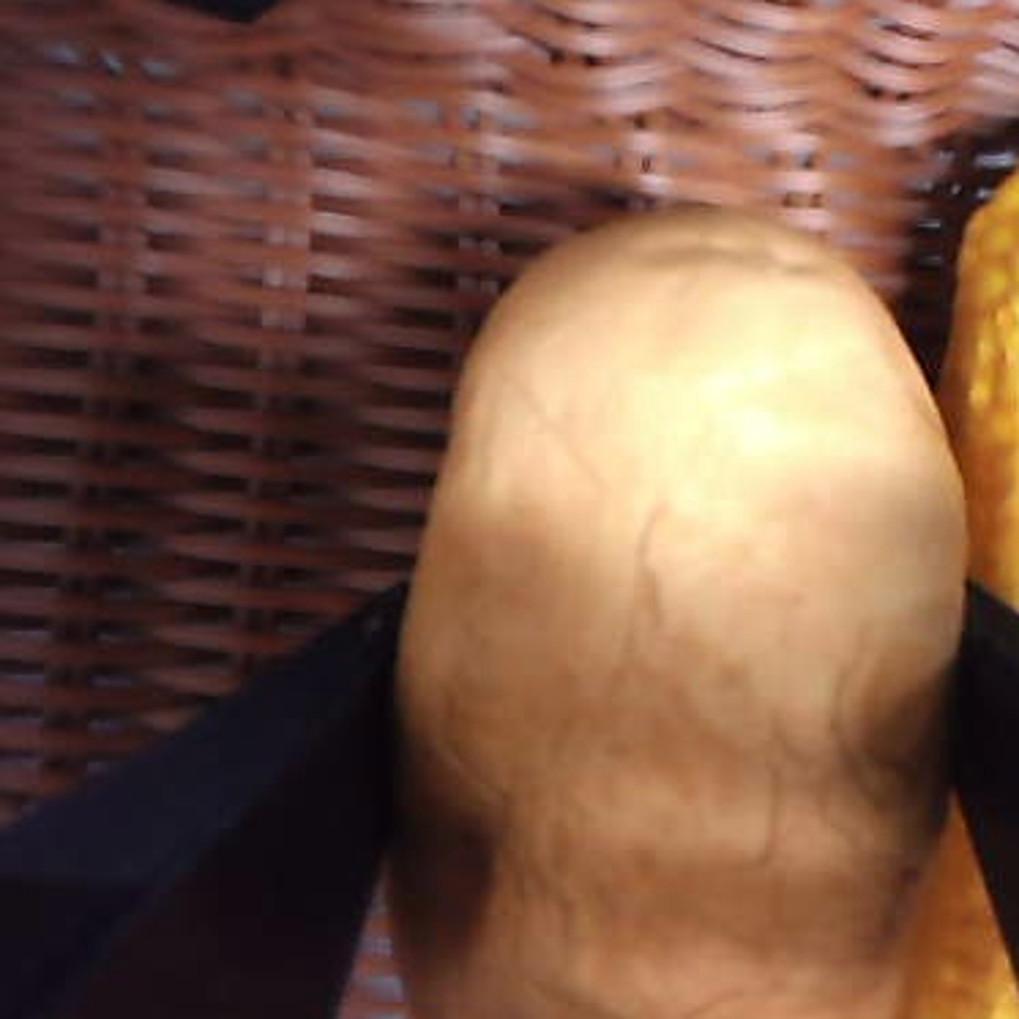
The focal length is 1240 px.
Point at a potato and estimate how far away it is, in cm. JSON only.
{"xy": [678, 640], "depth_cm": 9.7}
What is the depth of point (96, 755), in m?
0.174
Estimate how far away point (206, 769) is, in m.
0.091
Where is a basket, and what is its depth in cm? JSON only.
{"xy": [110, 315], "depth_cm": 17.3}
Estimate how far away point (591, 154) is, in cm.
18.0
